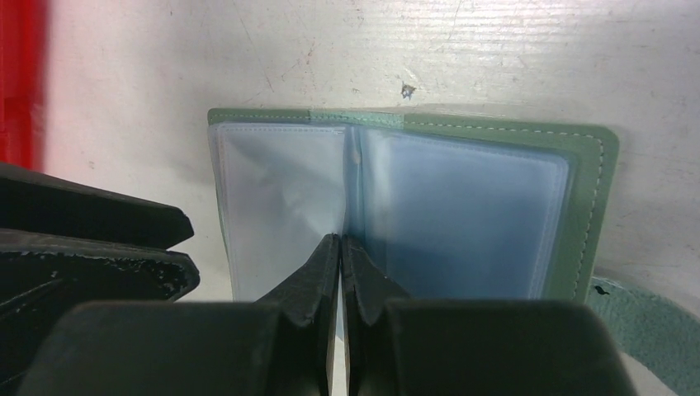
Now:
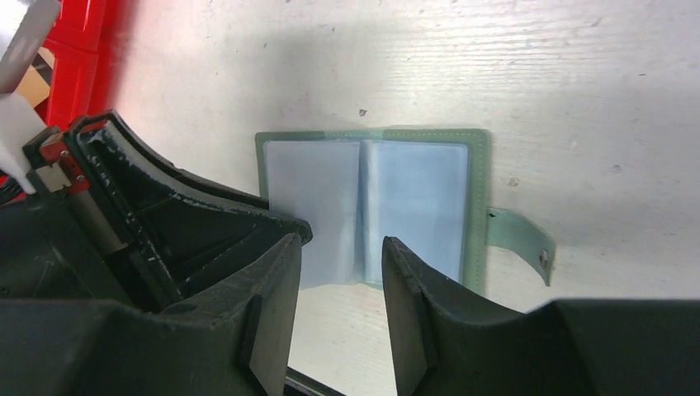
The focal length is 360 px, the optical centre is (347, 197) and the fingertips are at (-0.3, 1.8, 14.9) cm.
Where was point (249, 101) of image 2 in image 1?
[219, 61]
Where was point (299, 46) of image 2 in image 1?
out of view
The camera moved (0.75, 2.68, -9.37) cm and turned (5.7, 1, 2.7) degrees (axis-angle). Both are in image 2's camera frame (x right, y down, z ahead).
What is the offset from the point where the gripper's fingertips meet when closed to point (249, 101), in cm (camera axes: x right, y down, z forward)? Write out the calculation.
In image 1: (219, 61)
Lens distortion: small
Corrected for the turn = (219, 61) rotated by (-5.7, -1, -2.7) degrees = (211, 106)
Disparity in x = 211 − 249 = -38 px
Pixels from centre = 211 − 347 = -136 px
Depth = (focal length × move right − pixels from centre × move ahead) / disparity = (360 × 0.75 − (-136) × (-9.37)) / (-38) = (270 − 1274.32) / (-38) = -1004.32 / (-38) = 26.4 cm
Right of the camera = (x − centre x) × depth / focal length = (249 − 347) × 26.4 / 360 = -7.2 cm
Down from the camera = (y − centre y) × depth / focal length = (101 − 197) × 26.4 / 360 = -7.0 cm
From the fingertips = (right, down, depth) − fingertips = (-7.2, -7.0, 26.4) − (-0.3, 1.8, 14.9) = (-6.9, -8.8, 11.5) cm
Between the fingers? no
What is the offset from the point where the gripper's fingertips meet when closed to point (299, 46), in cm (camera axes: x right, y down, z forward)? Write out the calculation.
In image 1: out of view, so can't triangulate
Depth by eye ≈ 22.8 cm
Right of the camera = (x − centre x) × depth / focal length = (299 − 347) × 22.8 / 360 = -3.0 cm
Down from the camera = (y − centre y) × depth / focal length = (46 − 197) × 22.8 / 360 = -9.6 cm
From the fingertips = (right, down, depth) − fingertips = (-3.0, -9.6, 22.8) − (-0.3, 1.8, 14.9) = (-2.7, -11.4, 7.9) cm
Between the fingers? no
